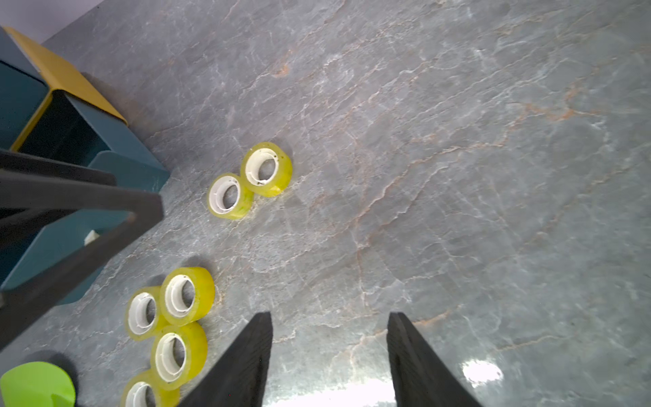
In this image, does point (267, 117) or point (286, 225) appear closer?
point (286, 225)

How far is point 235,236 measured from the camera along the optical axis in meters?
0.232

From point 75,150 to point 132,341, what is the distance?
268 mm

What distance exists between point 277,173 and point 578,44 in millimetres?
270

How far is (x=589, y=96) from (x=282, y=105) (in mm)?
263

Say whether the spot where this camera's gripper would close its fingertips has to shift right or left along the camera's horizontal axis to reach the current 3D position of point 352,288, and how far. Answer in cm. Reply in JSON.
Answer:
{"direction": "right", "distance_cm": 2.1}

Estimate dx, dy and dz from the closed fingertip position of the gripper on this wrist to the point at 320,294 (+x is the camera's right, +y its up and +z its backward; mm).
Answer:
(-6, -27, -103)

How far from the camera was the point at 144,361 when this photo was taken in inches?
9.11

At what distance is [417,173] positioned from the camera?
0.197 metres

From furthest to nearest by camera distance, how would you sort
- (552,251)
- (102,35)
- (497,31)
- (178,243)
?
1. (102,35)
2. (178,243)
3. (497,31)
4. (552,251)

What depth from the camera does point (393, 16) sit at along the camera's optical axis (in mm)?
236

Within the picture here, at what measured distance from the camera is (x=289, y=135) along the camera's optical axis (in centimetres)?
24.0

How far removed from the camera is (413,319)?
176mm

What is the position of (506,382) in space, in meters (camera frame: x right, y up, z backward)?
(0.121, -0.116, -0.154)

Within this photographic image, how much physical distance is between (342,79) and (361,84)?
22mm

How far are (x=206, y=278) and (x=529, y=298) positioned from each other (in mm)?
267

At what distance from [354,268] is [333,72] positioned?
0.186 m

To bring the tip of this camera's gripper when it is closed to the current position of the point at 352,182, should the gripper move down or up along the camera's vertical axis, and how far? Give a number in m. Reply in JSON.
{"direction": "up", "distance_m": 0.064}

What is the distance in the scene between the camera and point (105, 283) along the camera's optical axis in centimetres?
26.6

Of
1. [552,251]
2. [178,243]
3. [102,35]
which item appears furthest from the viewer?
[102,35]

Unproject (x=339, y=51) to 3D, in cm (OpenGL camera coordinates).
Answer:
(1.4, 14.6, -24.4)

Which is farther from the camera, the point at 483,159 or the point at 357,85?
the point at 357,85

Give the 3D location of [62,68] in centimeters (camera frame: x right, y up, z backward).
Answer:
(-34.5, 15.7, -29.7)

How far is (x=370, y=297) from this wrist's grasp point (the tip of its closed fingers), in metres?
0.101

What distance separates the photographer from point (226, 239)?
0.234 meters

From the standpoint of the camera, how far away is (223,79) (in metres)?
0.282

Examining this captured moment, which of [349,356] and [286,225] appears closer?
[349,356]
